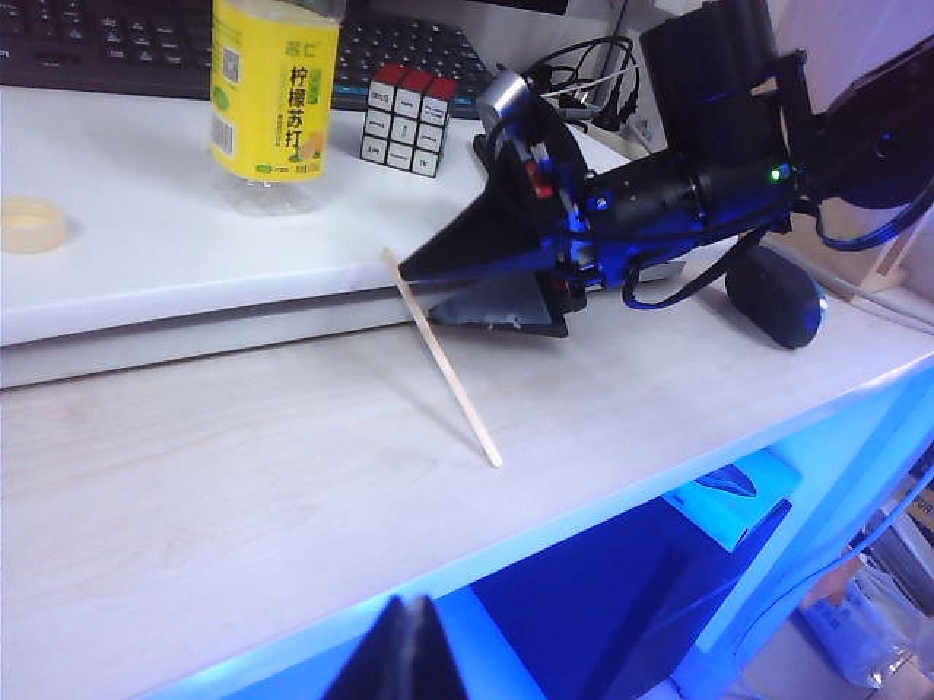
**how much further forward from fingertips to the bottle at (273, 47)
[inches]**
11.6 in.

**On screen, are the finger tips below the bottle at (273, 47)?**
Yes.

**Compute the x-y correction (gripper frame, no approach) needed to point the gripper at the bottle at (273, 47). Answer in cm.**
Left 9.5 cm and up 5.2 cm.

